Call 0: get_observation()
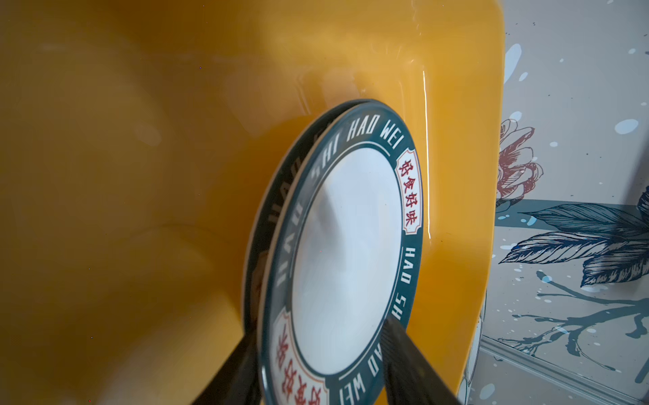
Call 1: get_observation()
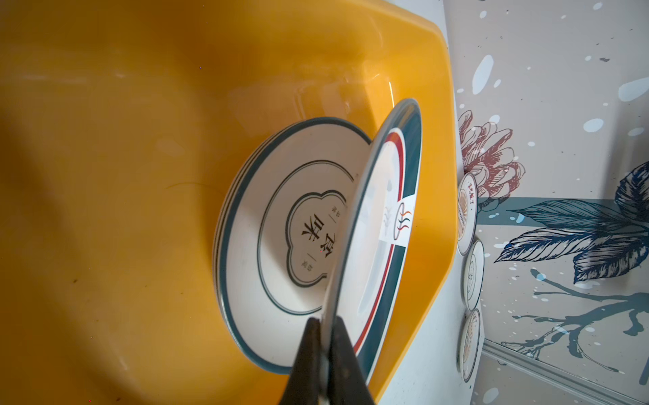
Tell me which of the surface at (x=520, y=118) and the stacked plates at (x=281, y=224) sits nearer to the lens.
the stacked plates at (x=281, y=224)
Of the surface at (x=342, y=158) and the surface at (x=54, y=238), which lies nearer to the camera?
the surface at (x=54, y=238)
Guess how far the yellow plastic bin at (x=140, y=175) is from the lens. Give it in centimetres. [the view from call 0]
8.0 cm
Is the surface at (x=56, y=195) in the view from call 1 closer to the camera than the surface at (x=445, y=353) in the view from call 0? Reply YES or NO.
YES
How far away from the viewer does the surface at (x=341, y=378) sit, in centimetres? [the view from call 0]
13.5 cm
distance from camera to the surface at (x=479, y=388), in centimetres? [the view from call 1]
80.7 cm
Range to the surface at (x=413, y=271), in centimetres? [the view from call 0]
20.5 cm
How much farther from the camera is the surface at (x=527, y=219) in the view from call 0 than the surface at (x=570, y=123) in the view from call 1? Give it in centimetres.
12.6 cm
